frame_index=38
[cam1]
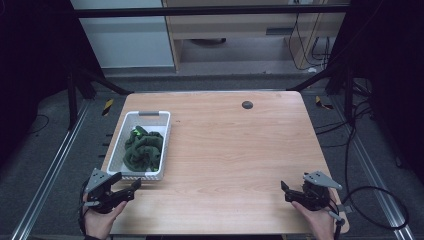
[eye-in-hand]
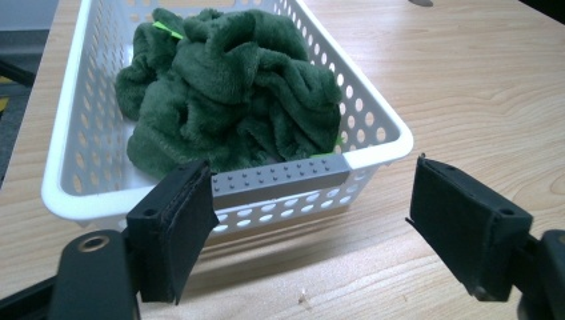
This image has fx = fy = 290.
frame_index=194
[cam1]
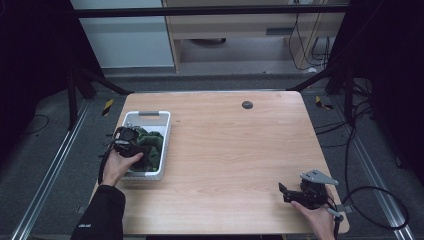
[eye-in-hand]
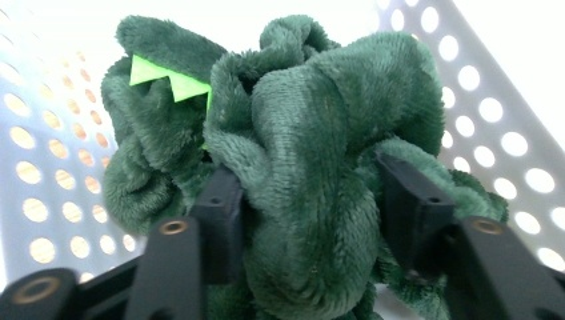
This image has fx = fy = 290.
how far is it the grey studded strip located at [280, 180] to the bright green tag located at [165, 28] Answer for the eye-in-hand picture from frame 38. about 189 mm
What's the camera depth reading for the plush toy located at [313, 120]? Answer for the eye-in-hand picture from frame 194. about 74 mm
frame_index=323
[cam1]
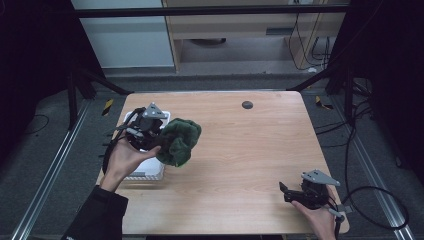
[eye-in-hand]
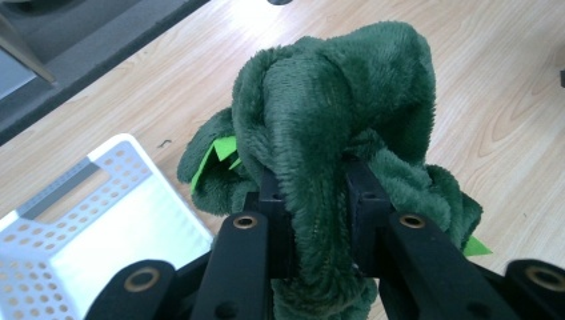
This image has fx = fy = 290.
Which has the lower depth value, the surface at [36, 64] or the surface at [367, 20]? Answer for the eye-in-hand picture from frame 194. the surface at [36, 64]
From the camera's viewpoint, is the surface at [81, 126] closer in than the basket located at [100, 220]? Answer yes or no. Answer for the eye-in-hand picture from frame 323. no
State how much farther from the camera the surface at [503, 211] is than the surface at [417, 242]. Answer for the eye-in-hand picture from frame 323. about 239 mm
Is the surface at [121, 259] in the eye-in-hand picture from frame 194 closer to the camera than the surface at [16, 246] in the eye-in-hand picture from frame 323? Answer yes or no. yes
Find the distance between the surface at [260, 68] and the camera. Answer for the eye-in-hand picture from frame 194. about 89 mm
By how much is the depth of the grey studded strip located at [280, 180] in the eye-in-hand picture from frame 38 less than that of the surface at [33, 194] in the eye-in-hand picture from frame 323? 238 mm
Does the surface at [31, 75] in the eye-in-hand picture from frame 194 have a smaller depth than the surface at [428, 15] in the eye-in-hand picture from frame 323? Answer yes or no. yes
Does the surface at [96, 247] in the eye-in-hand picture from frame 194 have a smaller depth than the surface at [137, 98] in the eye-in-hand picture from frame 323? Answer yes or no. yes
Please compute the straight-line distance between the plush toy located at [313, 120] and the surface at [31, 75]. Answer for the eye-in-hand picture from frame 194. about 122 mm
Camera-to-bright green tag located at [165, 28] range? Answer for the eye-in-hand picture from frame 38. about 239 mm
